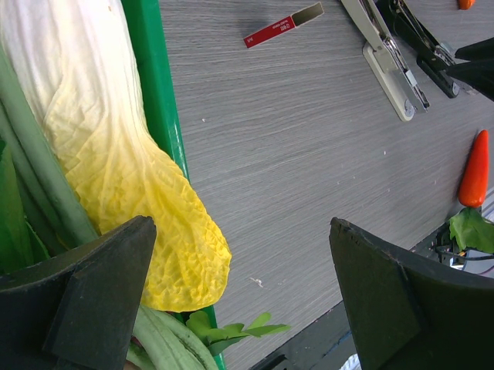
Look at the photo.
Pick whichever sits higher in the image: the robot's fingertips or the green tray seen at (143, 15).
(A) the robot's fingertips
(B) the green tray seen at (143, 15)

B

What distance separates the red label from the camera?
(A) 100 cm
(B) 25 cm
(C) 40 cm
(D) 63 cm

B

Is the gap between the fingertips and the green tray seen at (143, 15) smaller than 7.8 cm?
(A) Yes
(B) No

B

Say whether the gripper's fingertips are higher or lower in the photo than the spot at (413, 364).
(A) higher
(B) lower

A

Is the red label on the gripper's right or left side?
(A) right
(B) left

A

